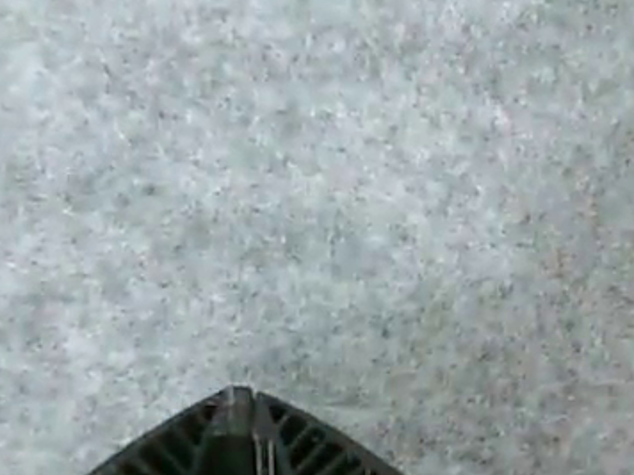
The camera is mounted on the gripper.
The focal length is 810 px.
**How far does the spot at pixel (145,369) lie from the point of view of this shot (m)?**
0.138 metres.

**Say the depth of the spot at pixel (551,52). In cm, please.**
15.4 centimetres.

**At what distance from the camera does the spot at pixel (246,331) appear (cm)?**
14.1 centimetres.

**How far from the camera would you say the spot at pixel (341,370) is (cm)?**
14.1 centimetres.

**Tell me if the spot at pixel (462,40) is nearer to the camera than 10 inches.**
Yes.

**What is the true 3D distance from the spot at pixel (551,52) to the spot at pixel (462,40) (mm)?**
17 millimetres.

